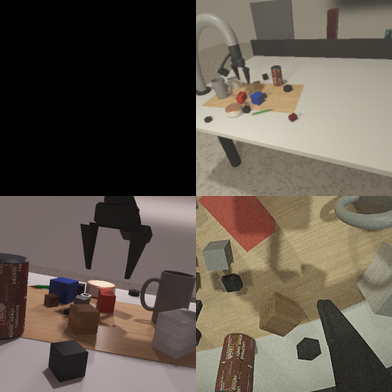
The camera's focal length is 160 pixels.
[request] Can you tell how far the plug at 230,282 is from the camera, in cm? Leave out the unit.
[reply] 19.6
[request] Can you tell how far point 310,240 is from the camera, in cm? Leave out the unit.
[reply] 18.1
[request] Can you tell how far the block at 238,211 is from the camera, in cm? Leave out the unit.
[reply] 11.1
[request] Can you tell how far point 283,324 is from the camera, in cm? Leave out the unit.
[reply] 21.1
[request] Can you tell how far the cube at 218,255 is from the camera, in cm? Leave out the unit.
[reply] 15.0
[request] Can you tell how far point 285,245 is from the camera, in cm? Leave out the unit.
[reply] 18.1
